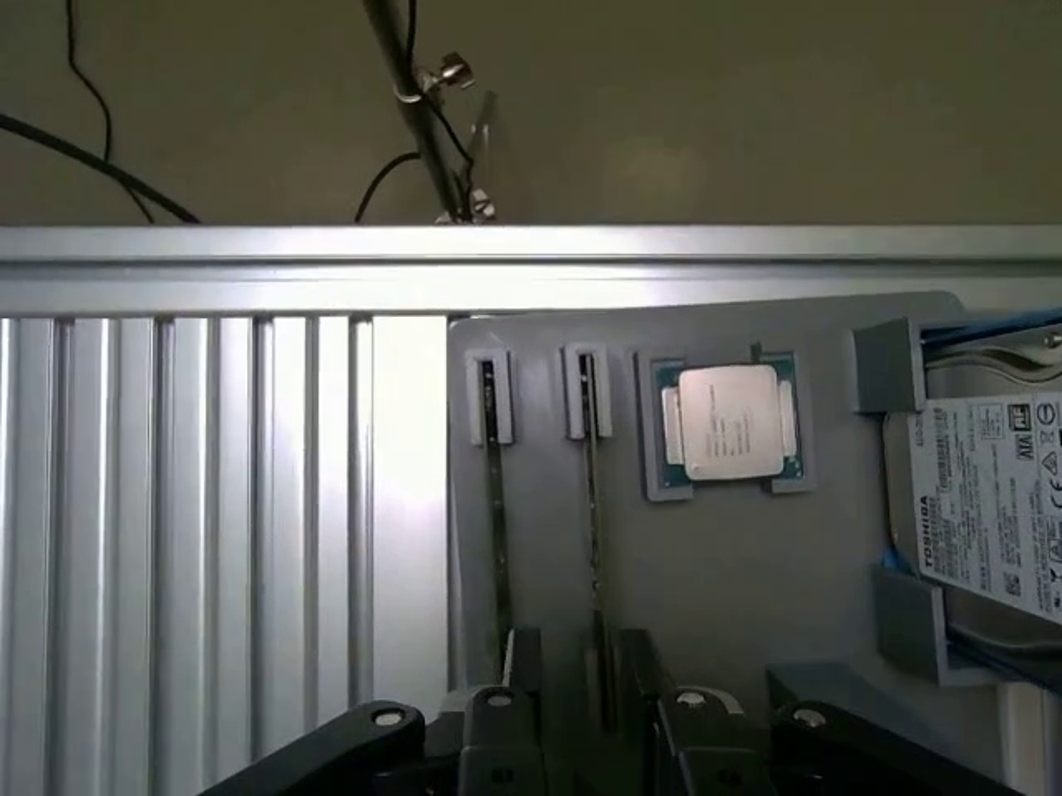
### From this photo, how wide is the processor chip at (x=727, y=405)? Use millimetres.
~38 mm.

